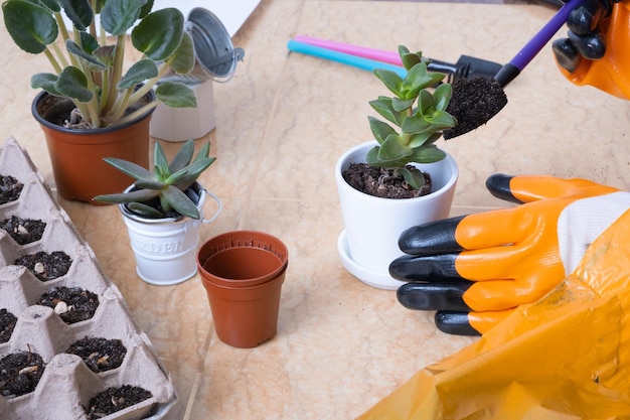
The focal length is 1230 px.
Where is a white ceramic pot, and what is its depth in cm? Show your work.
Location: (386, 218)
Opposite edges: (343, 265), (447, 154)
Size in pixels = sqrt((447 - 343)^2 + (265 - 154)^2) = 152 px
Actual size ≈ 11.4 cm
Distance = focal length * actual size / size in pixels = 1230 * 11.4 / 152 = 92.2 cm
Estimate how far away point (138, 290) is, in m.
0.967
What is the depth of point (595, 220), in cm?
87.0
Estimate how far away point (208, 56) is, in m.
1.151
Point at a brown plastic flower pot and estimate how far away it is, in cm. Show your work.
Location: (91, 153)
Opposite edges: (46, 144), (148, 164)
Size in pixels = sqrt((148 - 46)^2 + (164 - 144)^2) = 104 px
Actual size ≈ 8.6 cm
Distance = focal length * actual size / size in pixels = 1230 * 8.6 / 104 = 101.7 cm
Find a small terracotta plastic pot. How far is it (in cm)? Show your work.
Location: (244, 285)
Opposite edges: (242, 231), (246, 347)
Size in pixels = sqrt((246 - 242)^2 + (347 - 231)^2) = 116 px
Actual size ≈ 8.5 cm
Distance = focal length * actual size / size in pixels = 1230 * 8.5 / 116 = 90.1 cm
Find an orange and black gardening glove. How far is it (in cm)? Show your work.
Location: (502, 251)
Opposite edges: (400, 301), (627, 192)
Size in pixels = sqrt((627 - 400)^2 + (301 - 192)^2) = 252 px
Actual size ≈ 18.2 cm
Distance = focal length * actual size / size in pixels = 1230 * 18.2 / 252 = 88.8 cm
